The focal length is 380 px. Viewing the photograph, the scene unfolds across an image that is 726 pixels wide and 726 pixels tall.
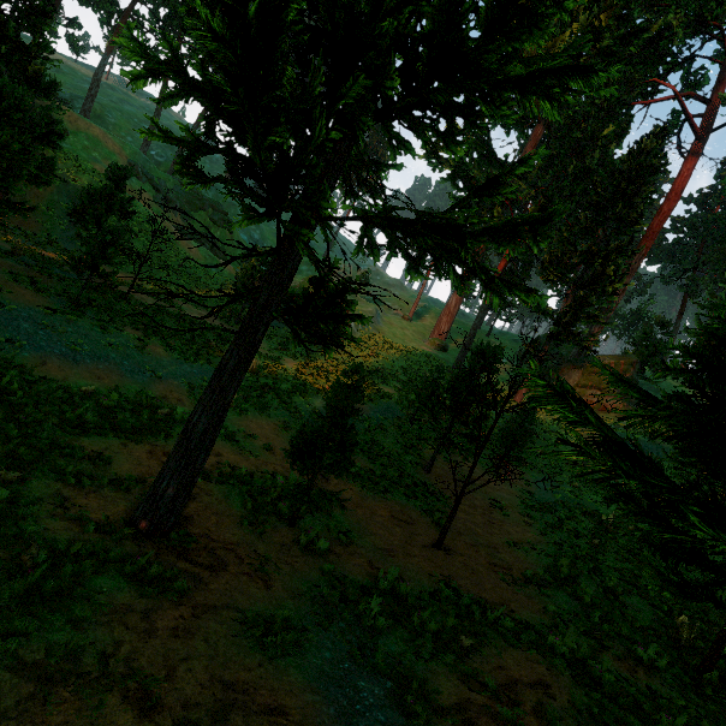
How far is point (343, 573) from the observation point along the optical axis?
26.4 feet

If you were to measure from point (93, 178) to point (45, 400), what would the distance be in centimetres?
2698

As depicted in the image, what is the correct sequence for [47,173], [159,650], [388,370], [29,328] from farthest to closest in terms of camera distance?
[388,370], [47,173], [29,328], [159,650]

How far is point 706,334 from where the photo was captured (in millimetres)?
2271

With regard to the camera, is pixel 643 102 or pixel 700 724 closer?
pixel 700 724

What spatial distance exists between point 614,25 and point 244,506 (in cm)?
4802

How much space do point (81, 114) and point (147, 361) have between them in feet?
142

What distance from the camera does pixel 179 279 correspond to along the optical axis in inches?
1195

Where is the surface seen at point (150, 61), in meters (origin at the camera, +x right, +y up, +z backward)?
(-2.48, 3.53, -4.54)

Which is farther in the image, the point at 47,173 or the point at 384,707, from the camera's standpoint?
the point at 47,173

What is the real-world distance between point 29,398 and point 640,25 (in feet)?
171

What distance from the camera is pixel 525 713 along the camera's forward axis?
5.42 m

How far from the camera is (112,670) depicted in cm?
402

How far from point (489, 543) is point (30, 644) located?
11.6m

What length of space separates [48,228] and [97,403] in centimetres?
2283

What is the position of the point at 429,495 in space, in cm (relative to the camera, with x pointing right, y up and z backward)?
(246, -490, -1414)

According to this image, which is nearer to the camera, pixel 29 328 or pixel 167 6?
pixel 29 328

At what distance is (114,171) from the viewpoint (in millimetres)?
19656

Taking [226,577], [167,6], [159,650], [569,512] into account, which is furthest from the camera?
[167,6]

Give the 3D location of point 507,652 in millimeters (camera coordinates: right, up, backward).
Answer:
(2719, -5425, -7170)

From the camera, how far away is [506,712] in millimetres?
5316

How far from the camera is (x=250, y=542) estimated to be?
26.5 ft

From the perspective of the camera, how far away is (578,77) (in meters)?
5.10
